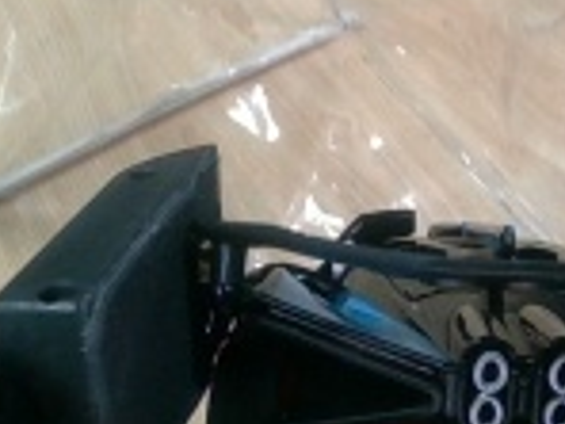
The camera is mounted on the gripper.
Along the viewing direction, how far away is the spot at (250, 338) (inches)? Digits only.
3.7

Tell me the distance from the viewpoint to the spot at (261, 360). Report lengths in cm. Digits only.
9.3

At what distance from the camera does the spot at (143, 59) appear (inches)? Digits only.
16.6

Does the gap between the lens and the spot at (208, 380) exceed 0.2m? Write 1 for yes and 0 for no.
0

